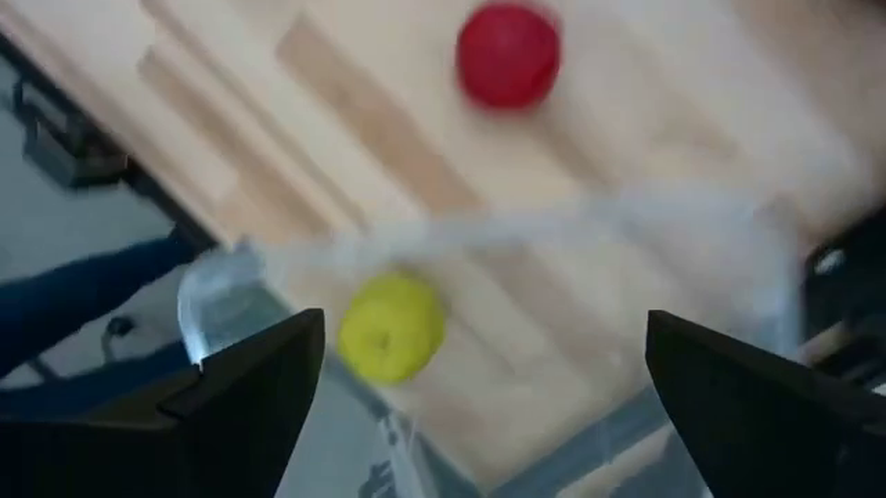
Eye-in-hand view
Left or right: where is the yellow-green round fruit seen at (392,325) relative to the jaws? left
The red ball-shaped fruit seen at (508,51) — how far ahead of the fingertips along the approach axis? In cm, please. 16.7 centimeters
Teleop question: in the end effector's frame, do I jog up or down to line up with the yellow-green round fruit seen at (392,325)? down
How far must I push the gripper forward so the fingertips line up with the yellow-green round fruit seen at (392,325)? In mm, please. 152 millimeters
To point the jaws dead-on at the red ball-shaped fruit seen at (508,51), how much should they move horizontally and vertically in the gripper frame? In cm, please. right 2.4 centimeters; up 7.2 centimeters
